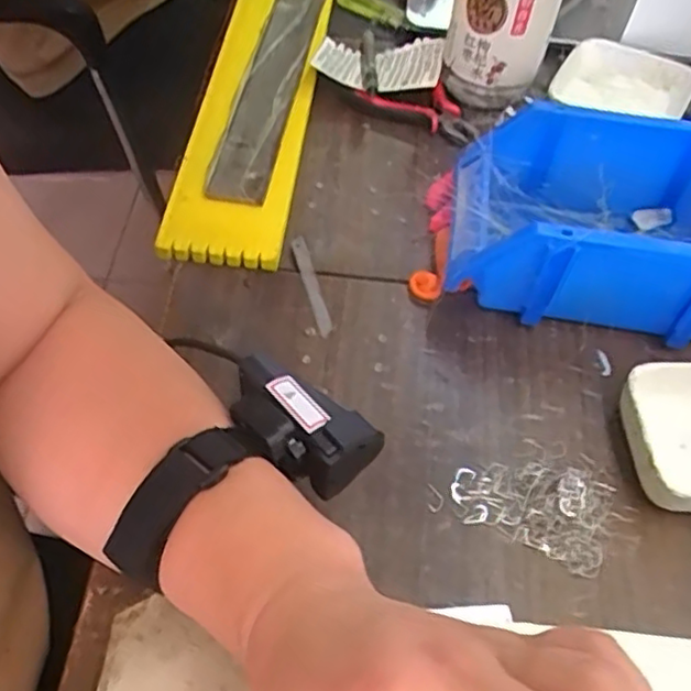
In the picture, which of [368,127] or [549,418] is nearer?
[549,418]

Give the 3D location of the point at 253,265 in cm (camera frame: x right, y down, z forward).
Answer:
(-6.1, -5.2, 47.3)

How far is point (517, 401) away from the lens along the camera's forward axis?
430 millimetres

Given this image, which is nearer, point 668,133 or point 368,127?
point 668,133

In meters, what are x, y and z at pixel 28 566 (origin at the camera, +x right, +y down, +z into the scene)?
(-0.172, 0.119, 0.376)

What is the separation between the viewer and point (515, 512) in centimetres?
38.6

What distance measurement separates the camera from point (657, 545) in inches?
15.14

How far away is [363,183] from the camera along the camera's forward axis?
54.0cm

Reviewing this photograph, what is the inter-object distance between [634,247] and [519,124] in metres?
0.138

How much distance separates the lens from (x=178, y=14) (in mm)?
938

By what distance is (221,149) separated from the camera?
20.52 inches

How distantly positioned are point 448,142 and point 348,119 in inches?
3.20

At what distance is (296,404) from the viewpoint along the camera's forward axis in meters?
0.339

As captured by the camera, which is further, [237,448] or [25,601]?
[25,601]

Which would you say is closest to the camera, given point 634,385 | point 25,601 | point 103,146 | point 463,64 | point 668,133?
point 25,601

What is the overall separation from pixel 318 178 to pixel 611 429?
0.271 meters

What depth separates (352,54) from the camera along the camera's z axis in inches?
24.67

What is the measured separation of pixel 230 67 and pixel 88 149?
0.502 m

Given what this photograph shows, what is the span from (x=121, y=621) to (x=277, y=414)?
0.127m

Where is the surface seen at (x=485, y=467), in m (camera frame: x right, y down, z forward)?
(0.078, 0.068, 0.401)

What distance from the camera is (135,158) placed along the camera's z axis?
34.32 inches

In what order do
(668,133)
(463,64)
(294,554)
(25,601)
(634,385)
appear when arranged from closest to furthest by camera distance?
(294,554) < (25,601) < (634,385) < (668,133) < (463,64)

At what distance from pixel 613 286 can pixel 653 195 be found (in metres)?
0.114
